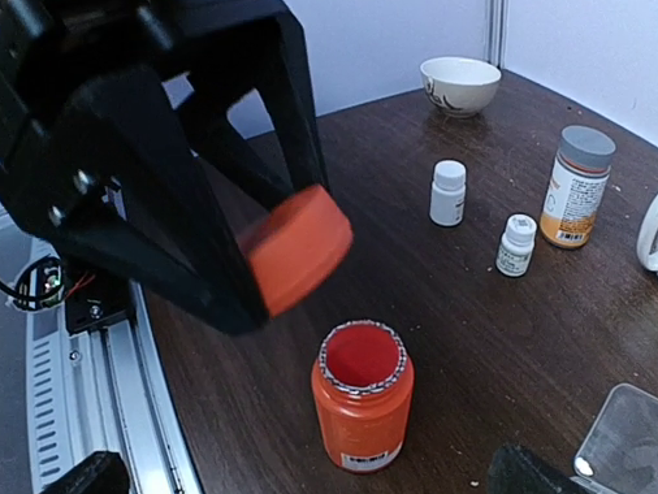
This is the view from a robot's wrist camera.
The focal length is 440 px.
Which direction in the image, down or up, should the orange bottle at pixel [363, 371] be moved toward the cap at pixel [588, 150]?
Up.
Is the orange bottle to the right of the cap at pixel [588, 150] or to the left of it, in the image?
Left.
